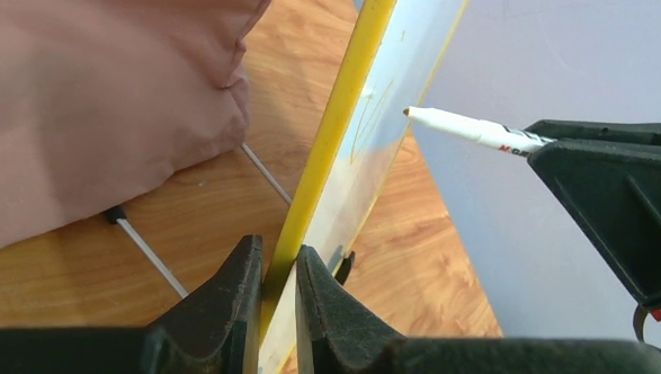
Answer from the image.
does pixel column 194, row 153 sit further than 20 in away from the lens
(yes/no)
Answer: no
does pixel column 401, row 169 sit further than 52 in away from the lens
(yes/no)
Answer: no
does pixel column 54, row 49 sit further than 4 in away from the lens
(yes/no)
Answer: yes
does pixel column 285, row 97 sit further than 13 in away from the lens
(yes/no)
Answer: yes
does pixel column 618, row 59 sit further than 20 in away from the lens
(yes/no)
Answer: yes
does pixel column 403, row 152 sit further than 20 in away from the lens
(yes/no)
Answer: yes
